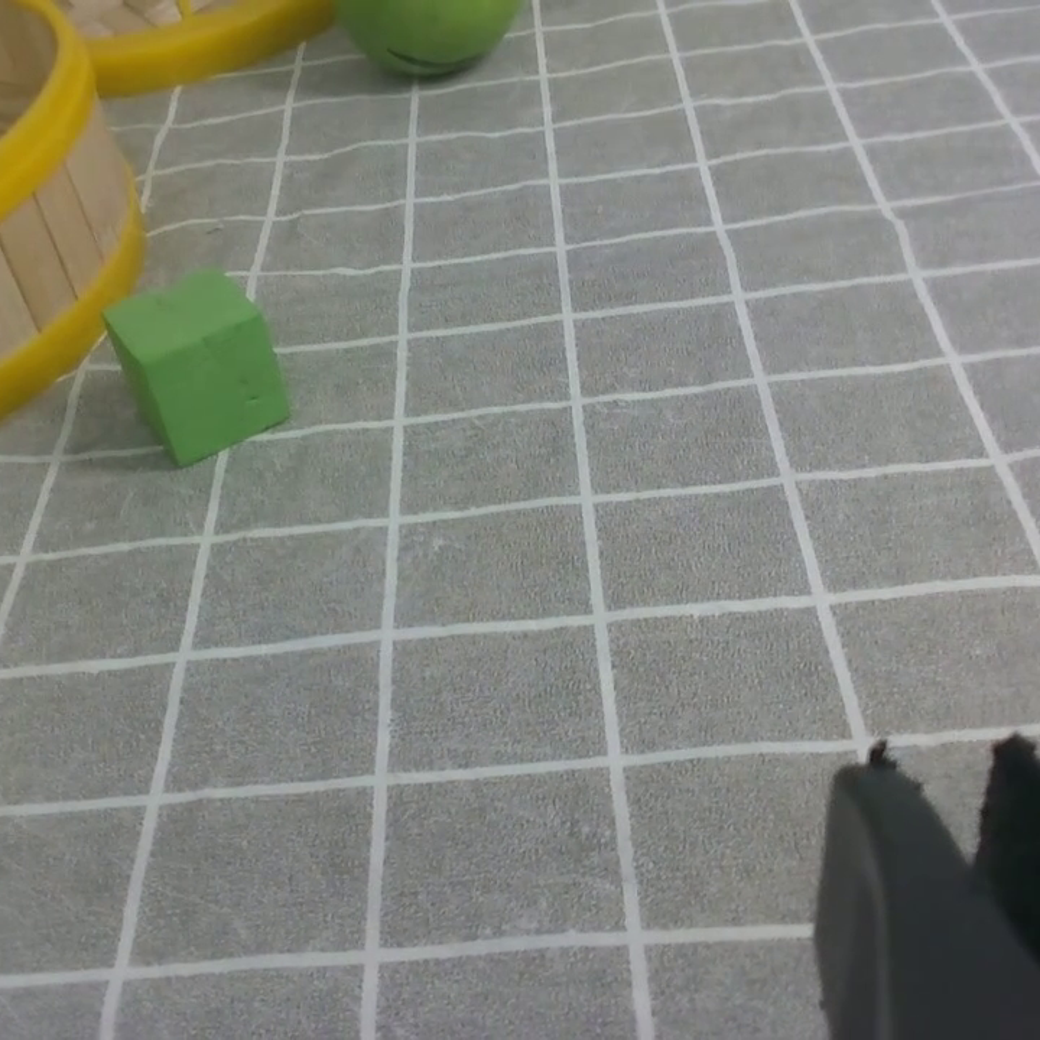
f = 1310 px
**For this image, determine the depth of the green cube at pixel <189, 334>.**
34.0 centimetres

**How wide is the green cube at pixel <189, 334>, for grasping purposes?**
3.8 centimetres

